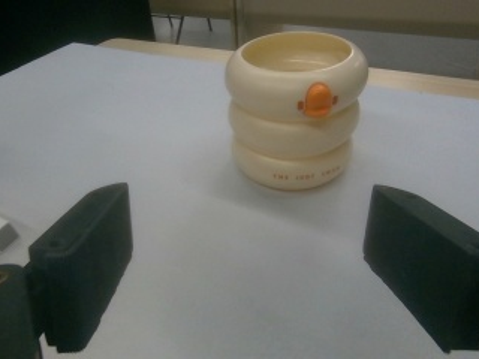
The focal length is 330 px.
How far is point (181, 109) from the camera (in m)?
0.391
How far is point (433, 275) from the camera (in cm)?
7.3
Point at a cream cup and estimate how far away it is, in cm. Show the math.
Location: (297, 72)
Edges: (226, 77), (367, 77)
Span in pixels = 367 - 226 = 141 px
Actual span ≈ 9.7 cm
Depth = focal length × actual span / span in pixels = 330 × 9.7 / 141 = 22.7 cm
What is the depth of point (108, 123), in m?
0.386
